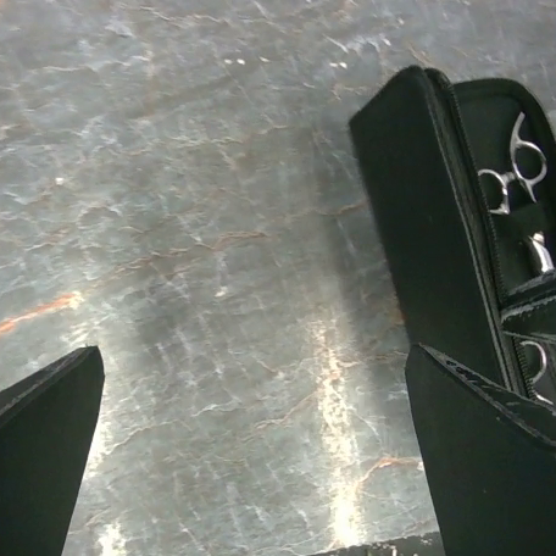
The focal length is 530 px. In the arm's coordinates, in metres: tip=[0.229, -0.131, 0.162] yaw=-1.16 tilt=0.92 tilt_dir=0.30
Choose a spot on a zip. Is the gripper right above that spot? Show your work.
Zip: pixel (455, 140)
Going straight down, the gripper lands at: (216, 336)
Offset right in the picture ~ 0.088 m
Offset up in the picture ~ 0.082 m
Picture right, in the arm's axes = (cos(yaw), sin(yaw)) = (cos(-1.16), sin(-1.16)) = (0.399, -0.917)
Picture up, in the arm's axes = (-sin(yaw), cos(yaw)) = (0.917, 0.399)
Move = offset right * picture right + offset up * picture up = 0.088 * (0.399, -0.917) + 0.082 * (0.917, 0.399) = (0.110, -0.048) m
Goal = tip + move = (0.229, -0.131) + (0.110, -0.048) = (0.339, -0.179) m
Length of the move = sqrt(0.110**2 + (-0.048)**2) = 0.120 m
Lined up (within 0.02 m)? 0.120 >= 0.02, so no
